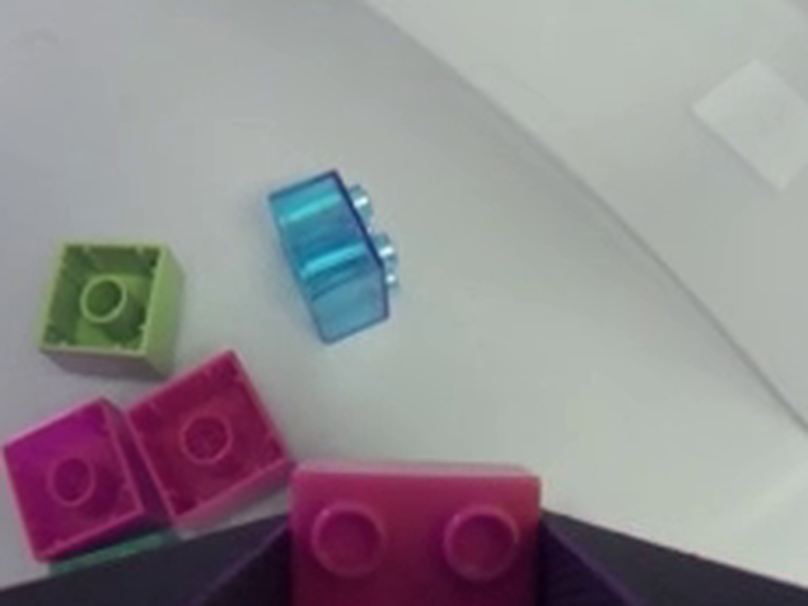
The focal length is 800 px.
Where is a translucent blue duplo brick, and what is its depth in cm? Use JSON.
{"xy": [341, 257], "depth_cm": 19.0}
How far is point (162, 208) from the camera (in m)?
0.23
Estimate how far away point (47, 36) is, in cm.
26.1
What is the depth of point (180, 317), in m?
0.22
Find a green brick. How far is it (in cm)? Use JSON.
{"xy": [117, 278], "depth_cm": 20.9}
